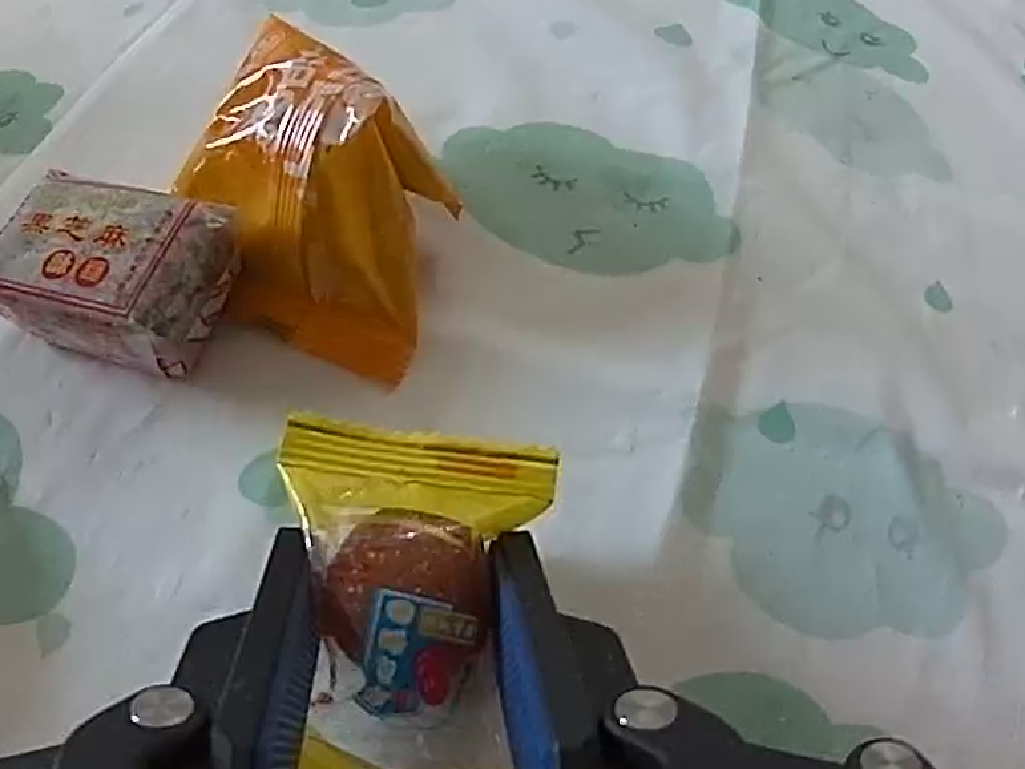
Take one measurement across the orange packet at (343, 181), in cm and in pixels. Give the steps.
Actual size ~ 5.1 cm
Opposite edges: (262, 324), (391, 98)
Apparent size = sqrt((391 - 262)**2 + (324 - 98)**2) = 260 px
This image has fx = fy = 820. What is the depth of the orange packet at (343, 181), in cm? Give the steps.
Distance = focal length * actual size / apparent size = 820 * 5.1 / 260 = 16.1 cm
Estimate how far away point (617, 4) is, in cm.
22.5
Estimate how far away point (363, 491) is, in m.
0.118
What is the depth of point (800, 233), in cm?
16.7
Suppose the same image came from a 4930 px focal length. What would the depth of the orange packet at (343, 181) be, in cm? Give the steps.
Distance = focal length * actual size / apparent size = 4930 * 5.1 / 260 = 96.7 cm
